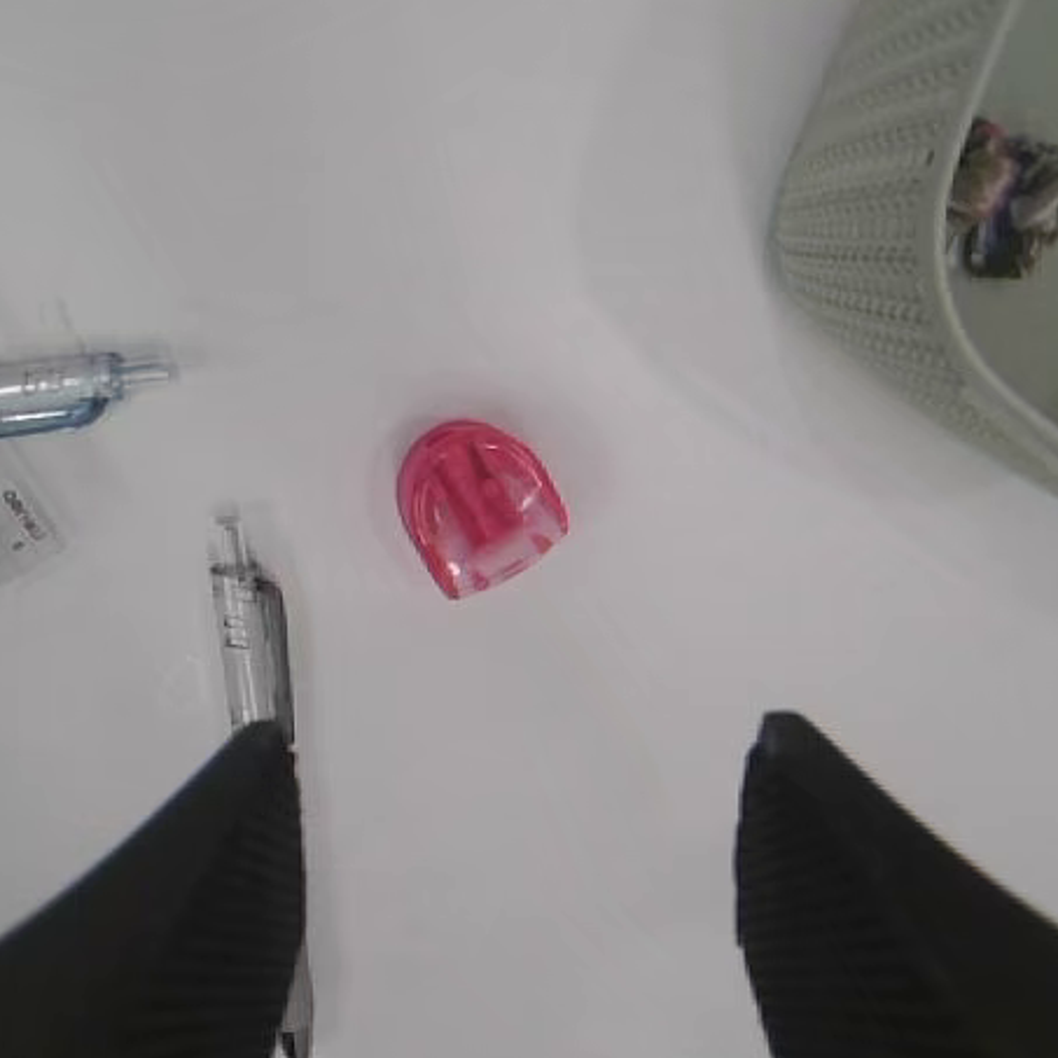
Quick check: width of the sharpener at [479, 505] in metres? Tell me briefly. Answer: In reality, the sharpener at [479, 505] is 0.037 m wide.
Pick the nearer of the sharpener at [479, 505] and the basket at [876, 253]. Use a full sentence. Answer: Comparing how far the sharpener at [479, 505] and the basket at [876, 253] are from the camera, the nearer is the basket.
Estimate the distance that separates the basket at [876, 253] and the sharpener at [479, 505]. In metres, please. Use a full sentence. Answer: The basket at [876, 253] and the sharpener at [479, 505] are 0.107 m apart.
